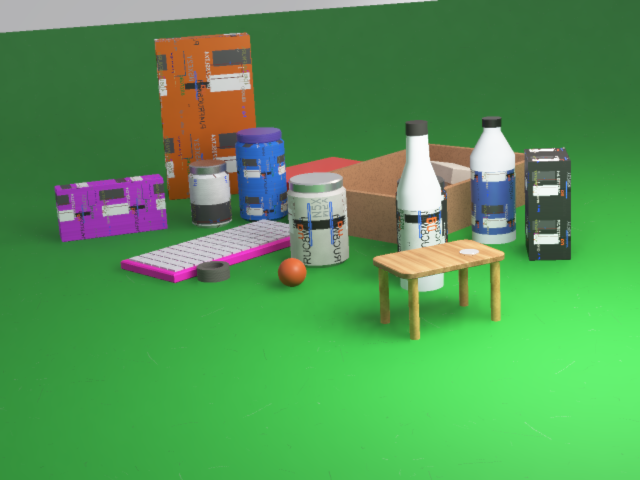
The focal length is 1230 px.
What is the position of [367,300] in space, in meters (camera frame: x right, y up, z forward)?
(0.065, -0.082, 1.669)

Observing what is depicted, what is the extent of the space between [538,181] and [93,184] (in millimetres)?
757

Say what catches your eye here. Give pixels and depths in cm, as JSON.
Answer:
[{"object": "box", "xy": [203, 102], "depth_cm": 228.9}]

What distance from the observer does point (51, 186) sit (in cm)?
250.7

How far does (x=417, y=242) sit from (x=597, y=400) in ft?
1.46

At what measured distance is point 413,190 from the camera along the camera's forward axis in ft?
5.45

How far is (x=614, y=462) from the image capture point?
45.45 inches

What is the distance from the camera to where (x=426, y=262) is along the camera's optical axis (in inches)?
59.91

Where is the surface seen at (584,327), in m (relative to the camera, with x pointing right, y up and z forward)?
(0.327, -0.108, 1.517)

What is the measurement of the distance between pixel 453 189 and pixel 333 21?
3.92 m

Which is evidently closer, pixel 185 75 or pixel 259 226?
pixel 259 226

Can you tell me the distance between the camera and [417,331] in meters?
1.50

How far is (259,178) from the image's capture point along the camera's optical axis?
2.09 metres

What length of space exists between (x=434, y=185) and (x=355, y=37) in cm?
342.9

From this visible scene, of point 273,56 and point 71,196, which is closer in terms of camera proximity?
point 71,196

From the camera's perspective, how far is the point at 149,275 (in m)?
1.83

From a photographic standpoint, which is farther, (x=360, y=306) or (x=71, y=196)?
(x=71, y=196)

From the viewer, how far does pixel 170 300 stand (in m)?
1.72
